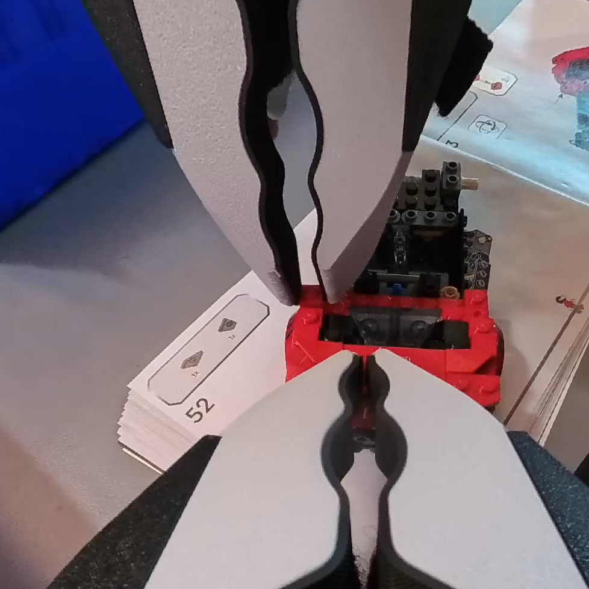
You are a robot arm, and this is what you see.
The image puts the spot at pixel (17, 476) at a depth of 16.9 centimeters.
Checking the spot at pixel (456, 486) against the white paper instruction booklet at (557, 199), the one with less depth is the spot at pixel (456, 486).
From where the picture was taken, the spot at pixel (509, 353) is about 17.5 centimeters away.
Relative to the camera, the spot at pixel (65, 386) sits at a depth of 19.0 centimeters.
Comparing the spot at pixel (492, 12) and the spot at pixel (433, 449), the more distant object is the spot at pixel (492, 12).
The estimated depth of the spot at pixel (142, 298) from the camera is 21.3 centimeters.
